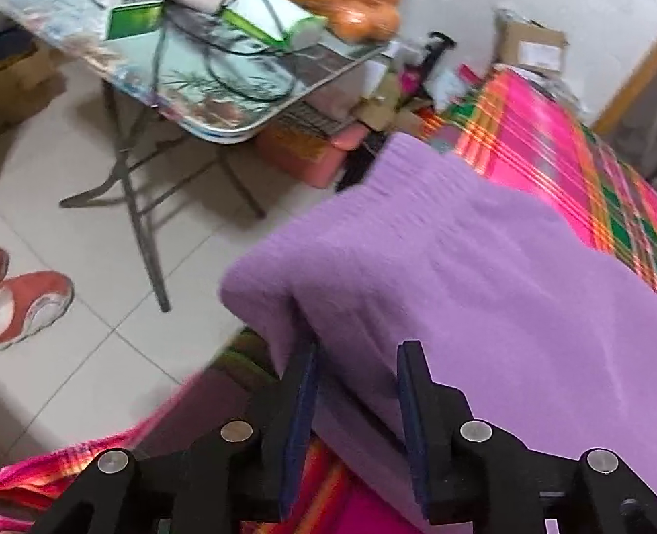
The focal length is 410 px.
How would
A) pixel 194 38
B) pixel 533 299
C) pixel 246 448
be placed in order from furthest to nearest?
pixel 194 38 → pixel 533 299 → pixel 246 448

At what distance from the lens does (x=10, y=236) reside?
0.787 meters

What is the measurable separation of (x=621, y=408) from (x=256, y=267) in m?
0.166

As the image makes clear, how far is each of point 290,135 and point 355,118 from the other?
8.04 inches

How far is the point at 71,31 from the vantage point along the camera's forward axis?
40.7cm

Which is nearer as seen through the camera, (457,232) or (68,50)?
(457,232)

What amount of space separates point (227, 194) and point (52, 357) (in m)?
0.648

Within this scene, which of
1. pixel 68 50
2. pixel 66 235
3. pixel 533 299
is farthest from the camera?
pixel 66 235

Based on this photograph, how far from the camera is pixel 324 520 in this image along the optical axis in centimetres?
11.2

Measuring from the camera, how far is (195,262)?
3.169 ft

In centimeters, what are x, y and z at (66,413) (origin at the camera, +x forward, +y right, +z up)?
(65.0, -51.3, -28.8)

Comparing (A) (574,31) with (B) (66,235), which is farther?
(A) (574,31)

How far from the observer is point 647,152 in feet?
4.343

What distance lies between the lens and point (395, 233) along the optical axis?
0.160m

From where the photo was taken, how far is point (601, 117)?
113.3 centimetres

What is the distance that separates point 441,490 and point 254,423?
1.57 inches

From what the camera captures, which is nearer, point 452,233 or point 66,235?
point 452,233

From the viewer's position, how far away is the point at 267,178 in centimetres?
122.8

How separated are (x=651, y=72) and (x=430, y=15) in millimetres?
804

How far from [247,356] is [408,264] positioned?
6.8cm

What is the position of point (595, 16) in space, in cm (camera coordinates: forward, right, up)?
(94.1, 84.8, 80.3)

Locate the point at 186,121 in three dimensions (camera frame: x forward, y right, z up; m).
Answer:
(0.397, -0.151, 0.150)

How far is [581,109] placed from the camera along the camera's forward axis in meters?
1.041
